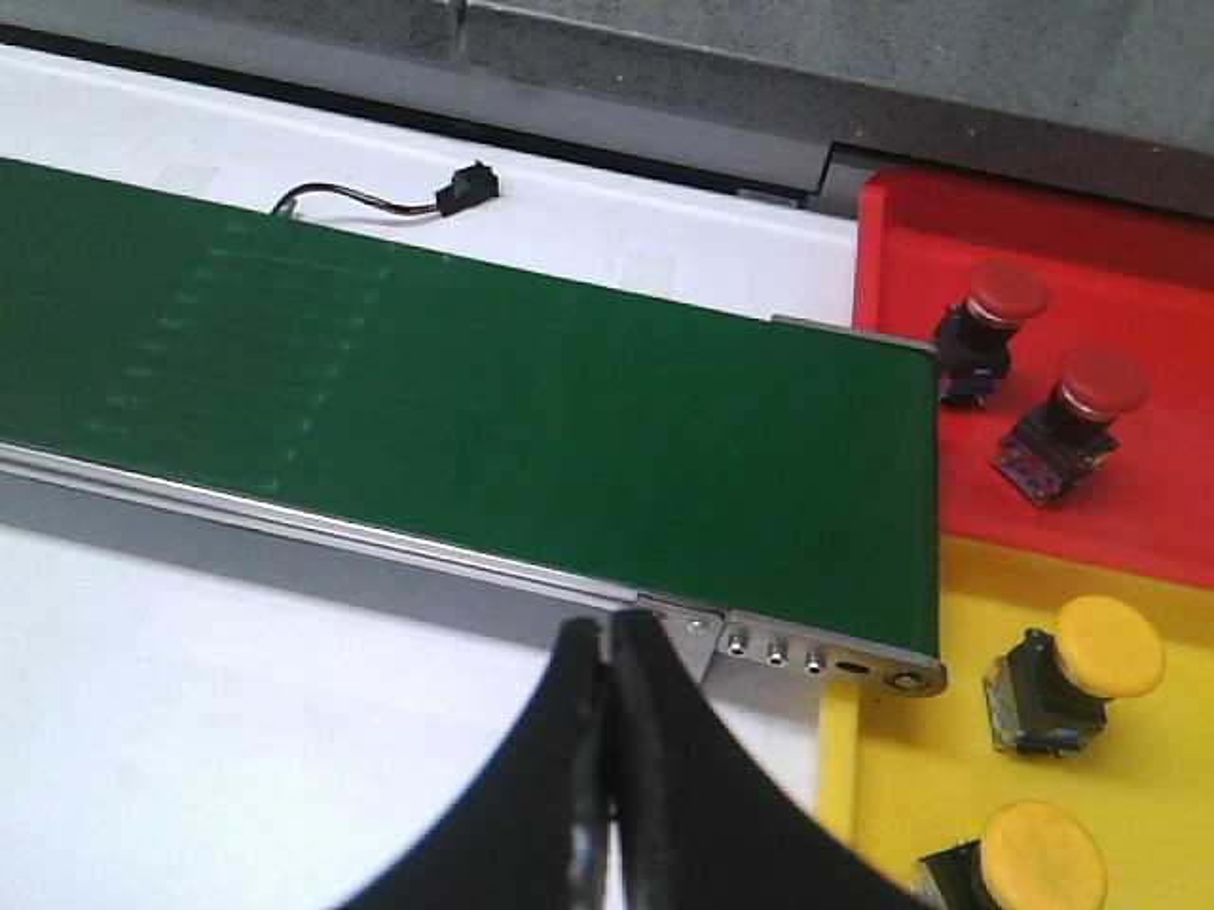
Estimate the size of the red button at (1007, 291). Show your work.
Real size ≈ 3.6 cm
Edge pixels: (970, 291), (1048, 291)
Size in pixels = 1048 - 970 = 78 px
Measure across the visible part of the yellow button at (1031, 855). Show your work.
Real size ≈ 3.7 cm
Edge pixels: (981, 855), (1101, 855)
Size in pixels = 1101 - 981 = 120 px
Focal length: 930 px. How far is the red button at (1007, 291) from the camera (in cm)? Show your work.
Depth = focal length * real size / size in pixels = 930 * 3.6 / 78 = 42.9 cm
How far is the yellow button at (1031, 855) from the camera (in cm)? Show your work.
Depth = focal length * real size / size in pixels = 930 * 3.7 / 120 = 28.7 cm
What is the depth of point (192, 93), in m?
0.604
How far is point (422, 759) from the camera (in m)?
0.368
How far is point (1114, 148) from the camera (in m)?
0.498
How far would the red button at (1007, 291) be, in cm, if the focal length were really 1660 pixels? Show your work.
Depth = focal length * real size / size in pixels = 1660 * 3.6 / 78 = 76.6 cm
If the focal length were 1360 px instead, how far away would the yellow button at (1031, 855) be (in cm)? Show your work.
Depth = focal length * real size / size in pixels = 1360 * 3.7 / 120 = 41.9 cm
